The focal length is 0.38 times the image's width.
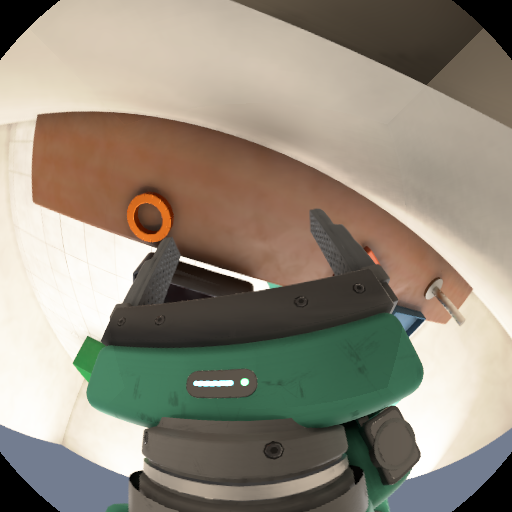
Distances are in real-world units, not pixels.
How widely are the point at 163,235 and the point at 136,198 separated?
0.189 ft

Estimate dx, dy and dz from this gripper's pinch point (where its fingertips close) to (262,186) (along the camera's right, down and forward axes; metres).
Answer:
(0.019, -0.060, 0.057)

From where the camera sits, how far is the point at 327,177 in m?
0.204

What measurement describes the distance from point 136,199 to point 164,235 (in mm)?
58

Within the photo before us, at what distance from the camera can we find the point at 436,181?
0.023 metres

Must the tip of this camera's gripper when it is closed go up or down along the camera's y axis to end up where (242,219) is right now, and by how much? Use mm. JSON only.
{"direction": "up", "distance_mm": 25}

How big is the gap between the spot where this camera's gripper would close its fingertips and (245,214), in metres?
0.080

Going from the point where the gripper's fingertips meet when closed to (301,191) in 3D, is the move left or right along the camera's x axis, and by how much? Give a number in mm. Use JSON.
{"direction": "right", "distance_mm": 65}

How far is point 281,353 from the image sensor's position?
4.6cm

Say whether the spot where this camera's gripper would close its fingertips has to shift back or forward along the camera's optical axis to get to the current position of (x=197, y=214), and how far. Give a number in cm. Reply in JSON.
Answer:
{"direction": "forward", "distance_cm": 7.1}

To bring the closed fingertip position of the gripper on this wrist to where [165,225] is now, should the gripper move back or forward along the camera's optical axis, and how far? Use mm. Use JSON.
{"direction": "forward", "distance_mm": 63}

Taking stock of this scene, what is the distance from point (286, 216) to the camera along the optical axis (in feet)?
0.747

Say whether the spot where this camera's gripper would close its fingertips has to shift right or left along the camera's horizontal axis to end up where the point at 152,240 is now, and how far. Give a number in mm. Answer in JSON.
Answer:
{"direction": "left", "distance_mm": 120}

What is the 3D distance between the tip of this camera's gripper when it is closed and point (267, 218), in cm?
8.6

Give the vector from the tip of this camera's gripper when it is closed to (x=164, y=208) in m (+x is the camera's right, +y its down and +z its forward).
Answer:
(-0.094, -0.037, 0.052)

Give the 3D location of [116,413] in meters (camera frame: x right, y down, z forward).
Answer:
(-0.043, 0.048, 0.034)

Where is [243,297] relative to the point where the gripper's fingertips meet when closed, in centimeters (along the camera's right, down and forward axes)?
(0.8, 3.2, -8.5)

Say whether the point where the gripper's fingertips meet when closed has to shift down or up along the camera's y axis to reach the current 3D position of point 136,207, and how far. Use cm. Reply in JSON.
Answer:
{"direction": "up", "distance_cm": 4.1}

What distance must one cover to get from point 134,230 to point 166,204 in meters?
0.059

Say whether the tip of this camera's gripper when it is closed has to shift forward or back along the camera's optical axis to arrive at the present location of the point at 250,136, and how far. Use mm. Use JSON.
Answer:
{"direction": "back", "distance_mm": 22}
